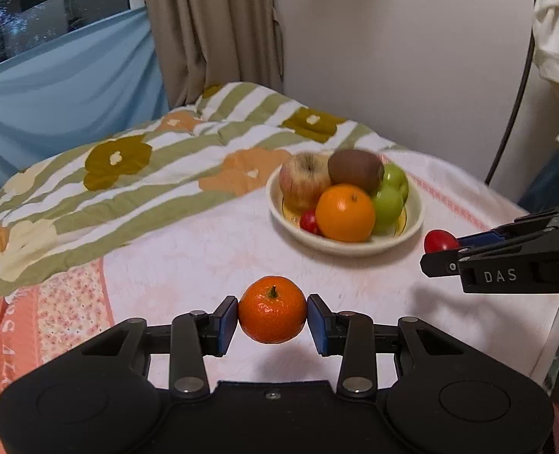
Operator: From the camera's point of view, is the spot at (160,308) more than 12 cm away?
[A] No
[B] Yes
Robot: B
Operator: What is the Euclidean distance between the spot at (278,95) and the spot at (188,130)?
[A] 39.2 cm
[B] 60.1 cm
Robot: A
Operator: I need the depth offset of the spot at (94,251) relative to the spot at (296,309), please.
[A] 44.9 cm
[B] 67.3 cm
[C] 30.0 cm
[D] 100.7 cm
Robot: A
Operator: Tell which is farther away: the spot at (188,130) or the spot at (288,185).
[A] the spot at (288,185)
[B] the spot at (188,130)
Robot: B
Operator: So how far away from us is the spot at (33,192) in this picture?
[A] 129.3 cm
[B] 76.2 cm
Robot: B
